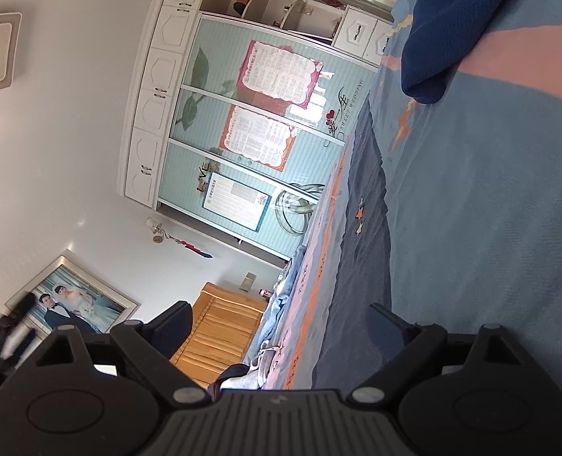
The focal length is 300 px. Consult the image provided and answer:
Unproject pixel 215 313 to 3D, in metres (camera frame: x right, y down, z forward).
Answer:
(-0.489, 0.635, 2.168)

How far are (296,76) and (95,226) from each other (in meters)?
2.32

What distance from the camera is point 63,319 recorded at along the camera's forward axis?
1.75 metres

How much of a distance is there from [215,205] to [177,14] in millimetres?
1927

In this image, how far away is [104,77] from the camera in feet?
6.81

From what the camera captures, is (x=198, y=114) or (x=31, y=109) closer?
(x=31, y=109)

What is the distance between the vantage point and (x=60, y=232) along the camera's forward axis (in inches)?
89.97

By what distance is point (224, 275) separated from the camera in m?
2.76

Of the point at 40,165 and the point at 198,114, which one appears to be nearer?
the point at 40,165

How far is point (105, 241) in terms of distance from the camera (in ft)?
8.30

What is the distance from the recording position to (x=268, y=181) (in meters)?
2.76

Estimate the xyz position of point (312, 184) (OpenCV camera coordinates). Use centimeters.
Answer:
(28.2, -39.2, 270.1)

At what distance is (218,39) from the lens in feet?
7.30

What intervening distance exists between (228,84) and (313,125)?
819mm

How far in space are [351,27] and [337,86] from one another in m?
0.52

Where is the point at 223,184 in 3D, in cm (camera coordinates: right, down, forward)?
(-54.9, -41.8, 288.1)

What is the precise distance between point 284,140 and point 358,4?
2.44m

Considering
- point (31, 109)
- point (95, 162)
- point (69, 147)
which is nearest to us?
point (31, 109)

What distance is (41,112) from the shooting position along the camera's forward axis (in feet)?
5.15

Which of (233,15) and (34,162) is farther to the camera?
(233,15)

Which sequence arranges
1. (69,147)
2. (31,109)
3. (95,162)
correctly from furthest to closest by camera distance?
1. (95,162)
2. (69,147)
3. (31,109)

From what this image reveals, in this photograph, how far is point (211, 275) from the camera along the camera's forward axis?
8.878ft

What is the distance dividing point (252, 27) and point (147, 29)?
1016 millimetres
